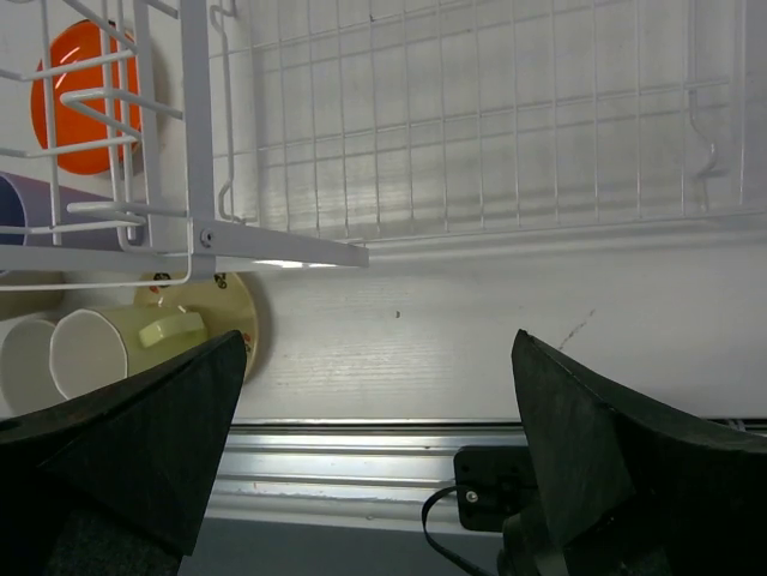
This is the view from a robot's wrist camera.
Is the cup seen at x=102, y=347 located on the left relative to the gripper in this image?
yes
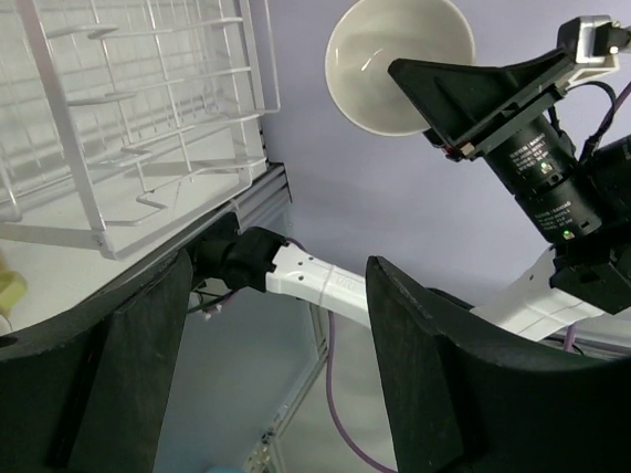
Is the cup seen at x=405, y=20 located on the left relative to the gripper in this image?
no
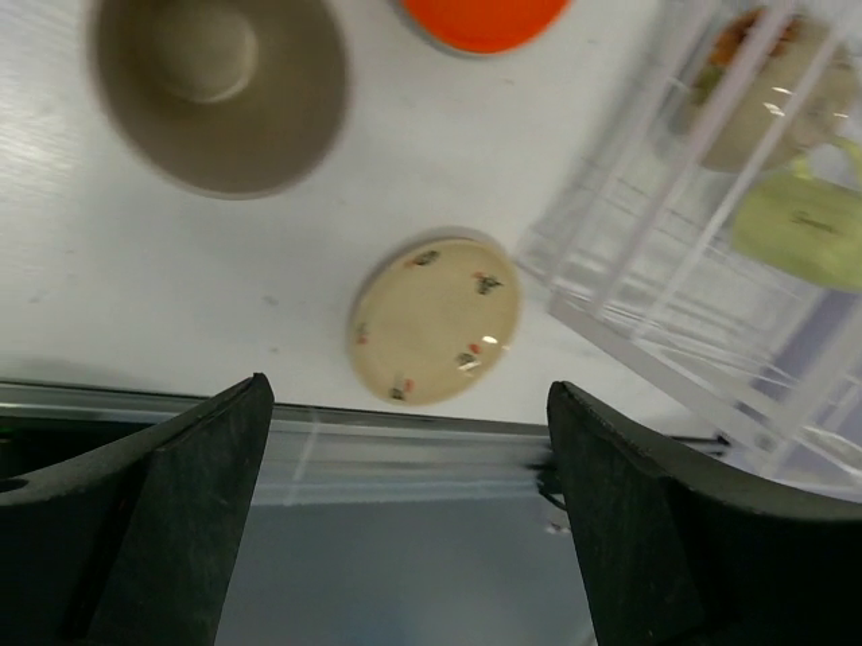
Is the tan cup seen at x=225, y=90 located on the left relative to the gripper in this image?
yes
